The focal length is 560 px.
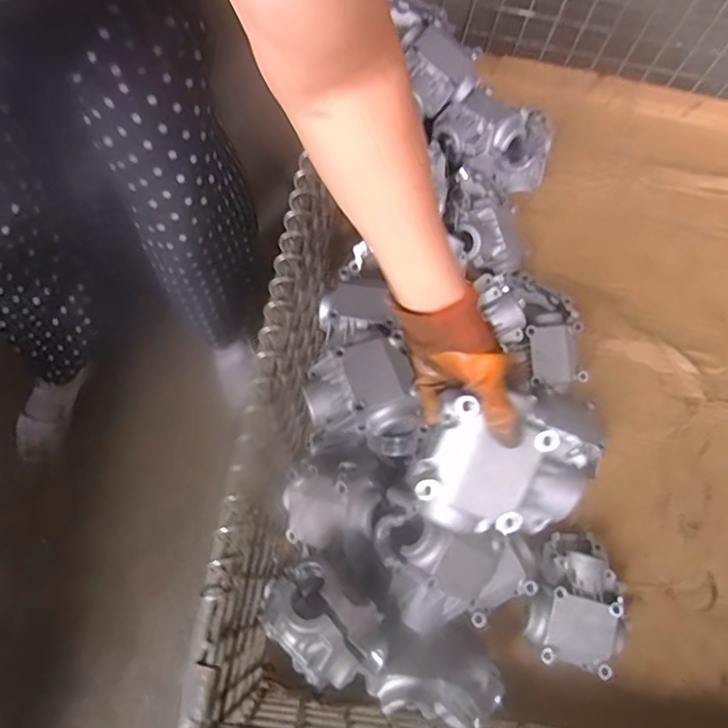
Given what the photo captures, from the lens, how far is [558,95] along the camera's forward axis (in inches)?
44.43

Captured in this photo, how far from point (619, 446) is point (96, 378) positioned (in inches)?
36.25

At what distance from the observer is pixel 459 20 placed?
1.028 metres

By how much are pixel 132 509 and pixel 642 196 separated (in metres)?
1.136

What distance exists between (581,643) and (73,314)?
867 millimetres

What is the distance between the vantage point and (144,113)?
53.4 centimetres

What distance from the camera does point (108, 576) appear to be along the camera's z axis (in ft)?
3.155

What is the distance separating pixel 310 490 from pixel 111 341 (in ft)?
1.828

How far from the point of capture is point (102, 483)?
3.295ft

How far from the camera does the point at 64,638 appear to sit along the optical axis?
916mm

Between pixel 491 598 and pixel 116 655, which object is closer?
pixel 491 598

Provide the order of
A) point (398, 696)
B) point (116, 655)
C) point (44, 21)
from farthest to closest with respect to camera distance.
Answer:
point (116, 655), point (398, 696), point (44, 21)

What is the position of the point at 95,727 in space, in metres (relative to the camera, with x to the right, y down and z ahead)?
(-0.413, 0.560, 0.866)

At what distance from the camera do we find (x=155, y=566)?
975 millimetres

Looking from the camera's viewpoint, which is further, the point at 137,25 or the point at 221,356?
the point at 221,356

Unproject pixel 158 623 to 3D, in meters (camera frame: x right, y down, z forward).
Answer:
(-0.345, 0.435, 0.943)

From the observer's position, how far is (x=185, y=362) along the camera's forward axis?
3.420 feet

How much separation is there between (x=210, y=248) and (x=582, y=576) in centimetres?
66.4

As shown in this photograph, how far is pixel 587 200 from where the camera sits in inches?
43.35

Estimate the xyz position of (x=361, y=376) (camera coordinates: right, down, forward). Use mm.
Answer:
(-3, 16, 708)

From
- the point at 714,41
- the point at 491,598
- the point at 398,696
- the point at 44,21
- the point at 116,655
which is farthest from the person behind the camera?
the point at 714,41

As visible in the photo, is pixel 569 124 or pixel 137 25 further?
pixel 569 124

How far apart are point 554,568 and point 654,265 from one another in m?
0.606
